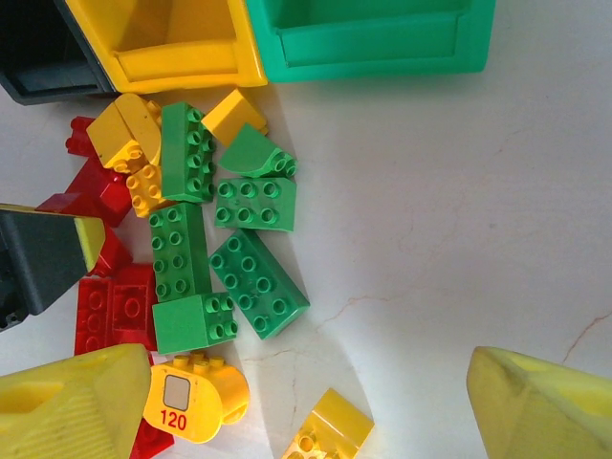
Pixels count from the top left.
**Question:** Which horizontal side of the yellow bin located at column 182, row 69 does the robot's hand occupy in the photo?
**Answer:** right

**Question:** In this photo, is the green bin located at column 373, row 60 on the right or the left side of the gripper?
**Answer:** right

**Question:** Please say which way the black bin located at column 37, row 81 must be moved horizontally for it to be centred in this photo.
**Answer:** right

**Question:** The green bin located at column 373, row 60 doesn't move, so does the black bin located at column 37, row 81 have to travel farther from the camera or closer to the camera to get to it?
**Answer:** closer

